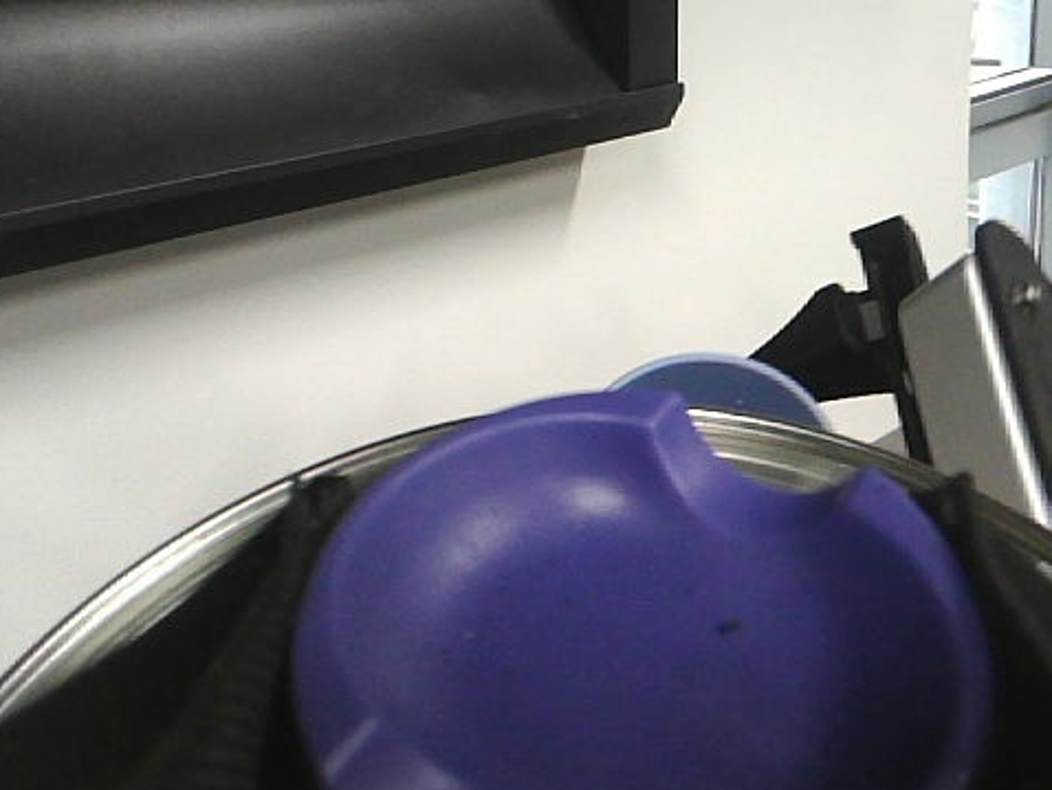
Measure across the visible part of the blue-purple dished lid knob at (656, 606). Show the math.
True span ≈ 5.0 cm
Endpoints: (304, 606), (973, 606)
Span in the image = 973 - 304 = 669 px
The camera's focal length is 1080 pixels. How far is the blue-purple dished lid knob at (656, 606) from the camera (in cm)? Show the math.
Depth = focal length × true span / span in the image = 1080 × 5.0 / 669 = 8.1 cm
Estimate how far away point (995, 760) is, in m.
0.079
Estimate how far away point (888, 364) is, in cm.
34.4
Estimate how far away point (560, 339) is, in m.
0.612
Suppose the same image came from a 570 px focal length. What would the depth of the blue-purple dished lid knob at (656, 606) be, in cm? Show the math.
Depth = focal length × true span / span in the image = 570 × 5.0 / 669 = 4.3 cm
